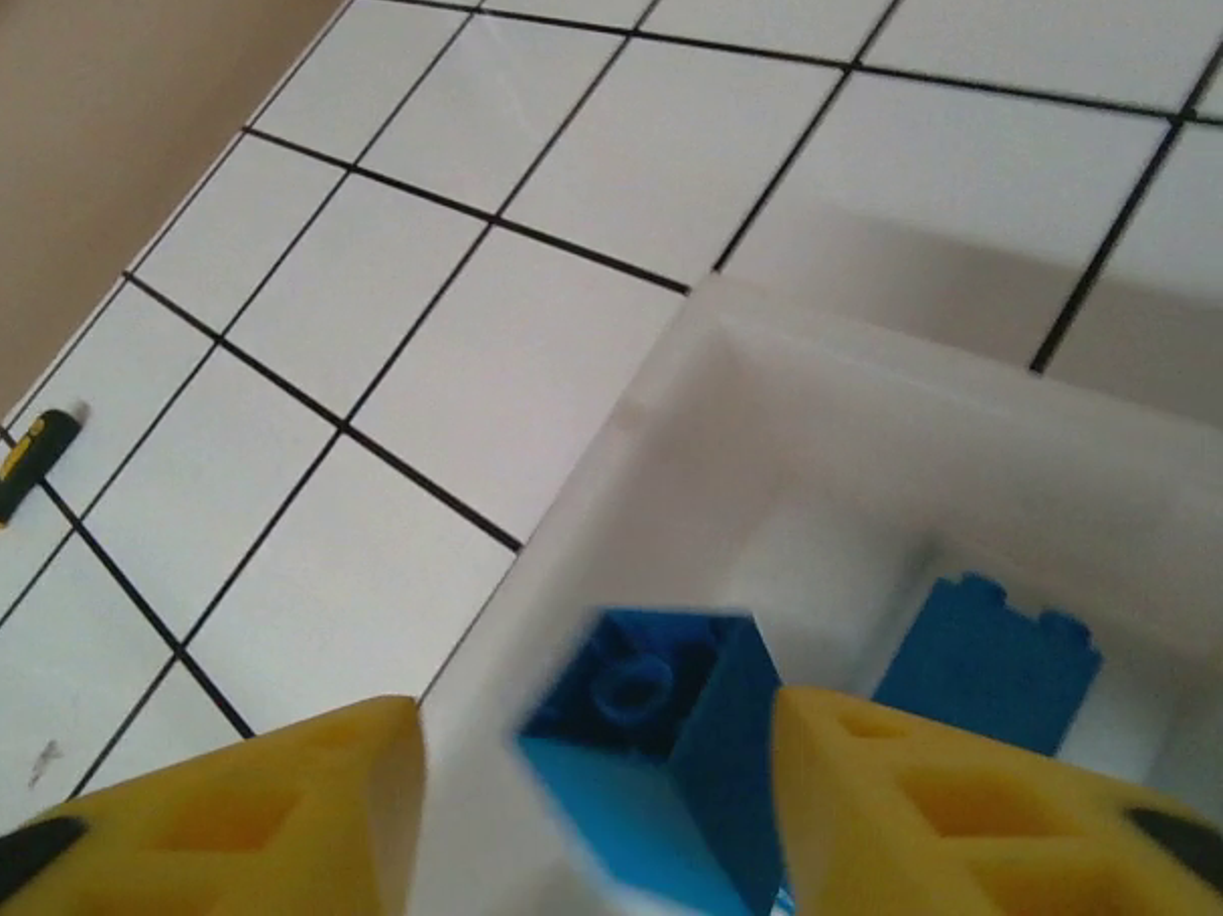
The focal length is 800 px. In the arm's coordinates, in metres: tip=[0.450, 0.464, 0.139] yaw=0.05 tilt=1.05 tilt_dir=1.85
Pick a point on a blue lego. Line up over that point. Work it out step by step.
Blue lego: at (983, 668)
Where the gripper would land: (783, 822)
Error right in the image ≈ 0.048 m
Error up in the image ≈ 0.022 m
Image right, in the arm's axes = (cos(yaw), sin(yaw)) = (cos(0.05), sin(0.05)) = (0.999, 0.050)
Image up, in the arm's axes = (-sin(yaw), cos(yaw)) = (-0.050, 0.999)
Move = error right × image right + error up × image up = 0.048 × (0.999, 0.050) + 0.022 × (-0.050, 0.999) = (0.047, 0.024) m
New position = tip + move = (0.450, 0.464) + (0.047, 0.024) = (0.497, 0.488) m
Length of the move = √(0.047² + 0.024²) = 0.053 m
Already lined up (within 0.02 m)? 0.053 ≥ 0.02, so no
